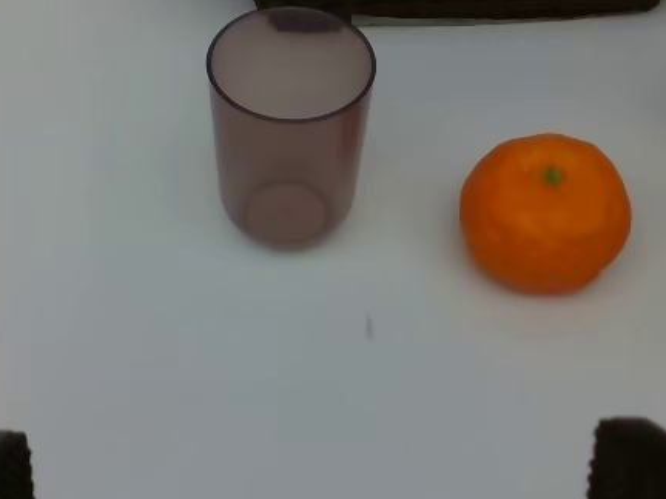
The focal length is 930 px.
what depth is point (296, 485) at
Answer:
About 38.0 cm
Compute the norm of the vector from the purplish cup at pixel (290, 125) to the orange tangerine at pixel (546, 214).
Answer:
About 12.0 cm
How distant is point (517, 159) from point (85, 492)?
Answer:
About 23.2 cm
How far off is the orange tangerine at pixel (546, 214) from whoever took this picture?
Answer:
About 40.7 cm
